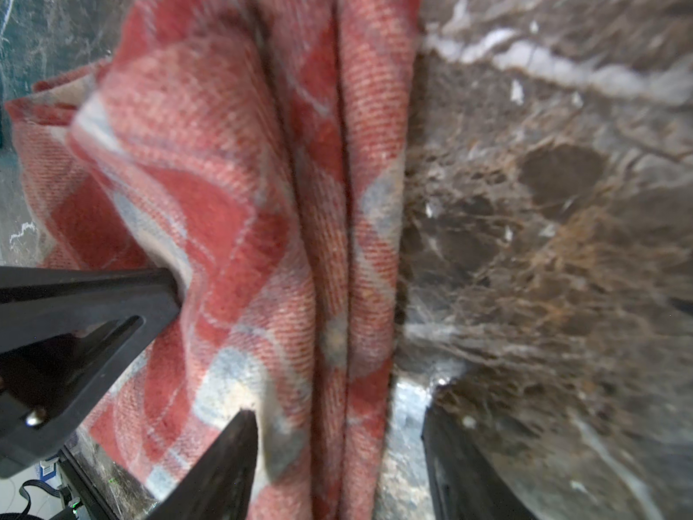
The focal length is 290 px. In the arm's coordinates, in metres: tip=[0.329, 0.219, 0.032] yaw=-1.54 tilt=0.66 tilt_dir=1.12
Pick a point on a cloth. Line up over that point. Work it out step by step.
Cloth: pixel (285, 92)
Going straight down, the gripper lands at: (355, 405)
Offset right in the picture ≈ -0.016 m
Offset up in the picture ≈ 0.096 m
Picture right, in the arm's axes = (cos(yaw), sin(yaw)) = (cos(-1.54), sin(-1.54)) = (0.031, -1.000)
Picture up, in the arm's axes = (-sin(yaw), cos(yaw)) = (1.000, 0.031)
Move = offset right × picture right + offset up × picture up = -0.016 × (0.031, -1.000) + 0.096 × (1.000, 0.031) = (0.096, 0.019) m
New position = tip + move = (0.329, 0.219) + (0.096, 0.019) = (0.425, 0.238) m
Length of the move = √(0.096² + 0.019²) = 0.098 m
Lined up before the move (within 0.02 m)? 0.098 ≥ 0.02, so no
